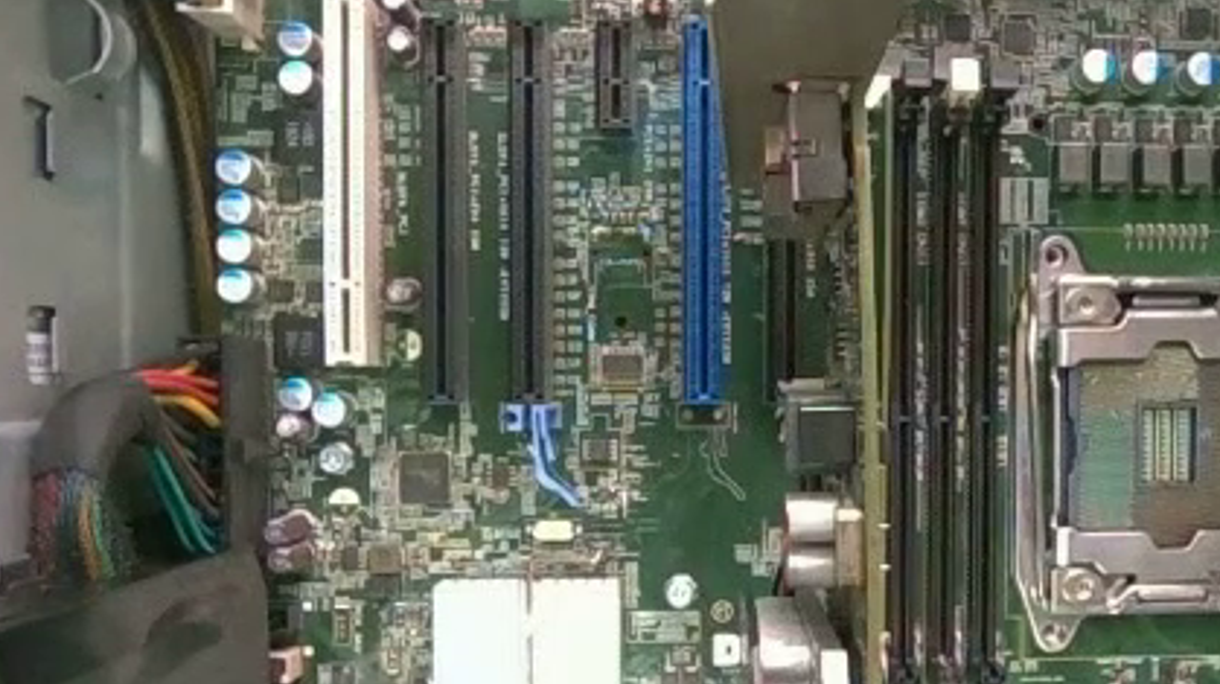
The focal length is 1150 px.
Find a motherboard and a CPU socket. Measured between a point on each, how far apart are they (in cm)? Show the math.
Motherboard: pixel (1198, 481), depth ≈ 28.6 cm
CPU socket: pixel (1157, 382), depth ≈ 28.4 cm
Difference in the image plane ≈ 2.7 cm
Depth difference = 28.6 - 28.4 = 0.2 cm
Straight-line distance = √(difference in the image plane² + depth difference²) = √(2.7² + 0.2²) = 2.7 cm
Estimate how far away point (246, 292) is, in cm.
26.4
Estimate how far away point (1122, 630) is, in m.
0.288
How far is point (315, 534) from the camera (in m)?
0.274
